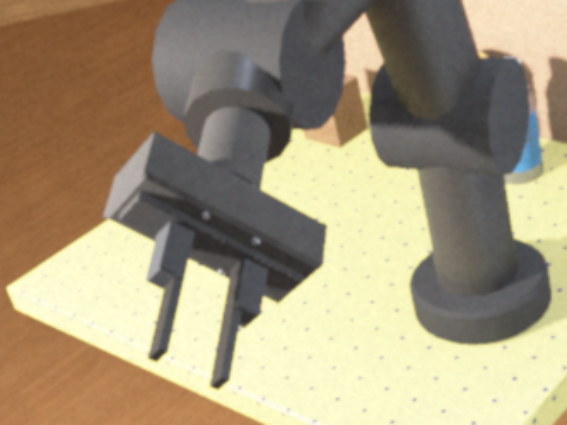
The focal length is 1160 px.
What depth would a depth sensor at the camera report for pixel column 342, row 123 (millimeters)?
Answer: ~1306 mm
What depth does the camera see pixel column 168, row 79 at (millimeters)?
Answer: ~794 mm
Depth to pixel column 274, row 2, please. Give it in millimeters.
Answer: ~769 mm
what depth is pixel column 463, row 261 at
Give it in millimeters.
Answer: ~948 mm
